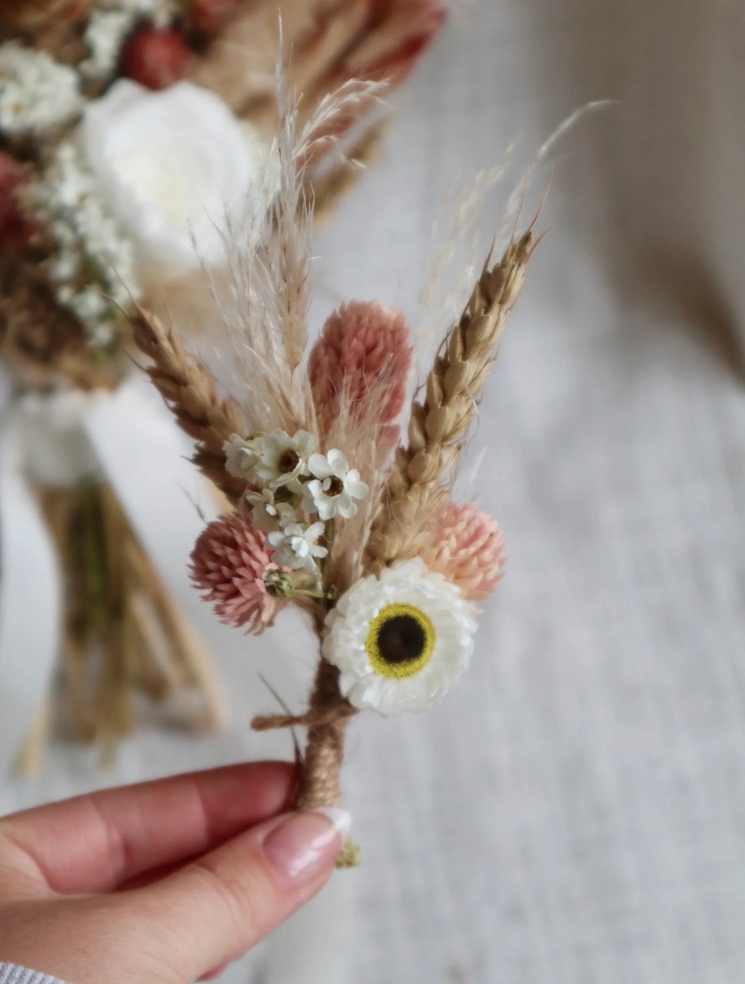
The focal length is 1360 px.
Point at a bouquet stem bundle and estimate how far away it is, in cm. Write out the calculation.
Position in the image: (116, 627)
Edges: (83, 483), (130, 731)
Apparent size = sqrt((130 - 83)^2 + (731 - 483)^2) = 252 px
True size ≈ 7.8 cm
Depth = focal length * true size / apparent size = 1360 * 7.8 / 252 = 42.1 cm
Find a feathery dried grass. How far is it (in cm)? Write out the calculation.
Position in the image: (278, 276)
Edges: (251, 430), (278, 73)
Apparent size = sqrt((278 - 251)^2 + (430 - 73)^2) = 358 px
True size ≈ 6.0 cm
Depth = focal length * true size / apparent size = 1360 * 6.0 / 358 = 22.8 cm
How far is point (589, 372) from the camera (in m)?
0.475
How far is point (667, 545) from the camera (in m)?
0.440
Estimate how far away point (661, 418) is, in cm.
46.2
